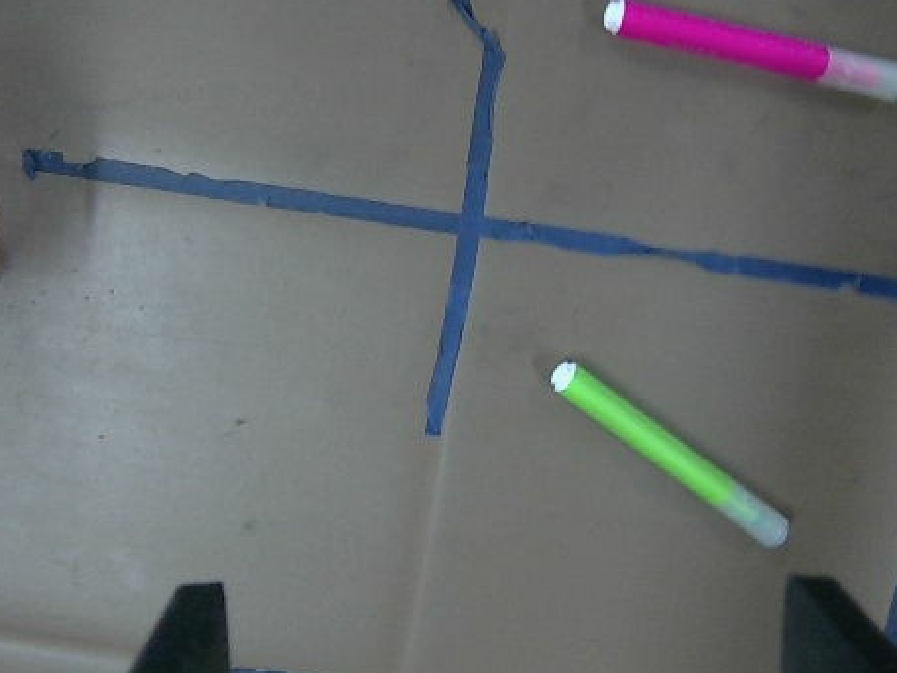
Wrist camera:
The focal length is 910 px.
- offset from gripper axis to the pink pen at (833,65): right: 162 mm, up: 126 mm
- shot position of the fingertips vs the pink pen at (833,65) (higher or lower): lower
